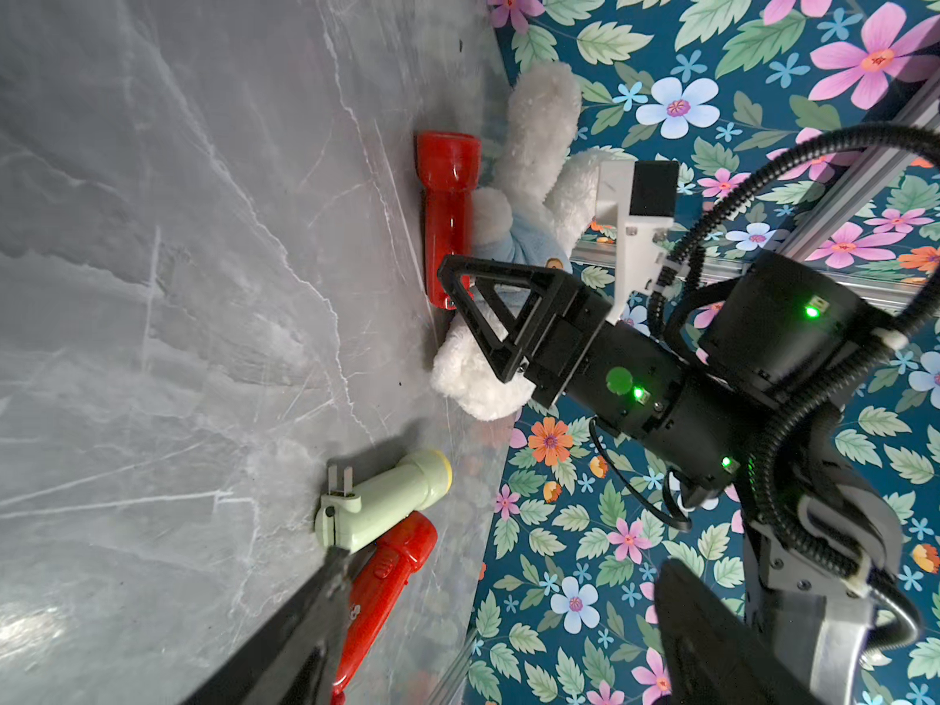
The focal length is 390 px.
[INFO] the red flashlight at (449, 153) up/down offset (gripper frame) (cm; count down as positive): -8.2
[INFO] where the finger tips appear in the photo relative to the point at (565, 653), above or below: above
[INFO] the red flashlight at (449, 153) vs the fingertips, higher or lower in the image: higher
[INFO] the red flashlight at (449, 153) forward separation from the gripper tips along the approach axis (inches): 9.4
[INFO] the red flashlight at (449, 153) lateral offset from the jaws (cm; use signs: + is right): -4.3
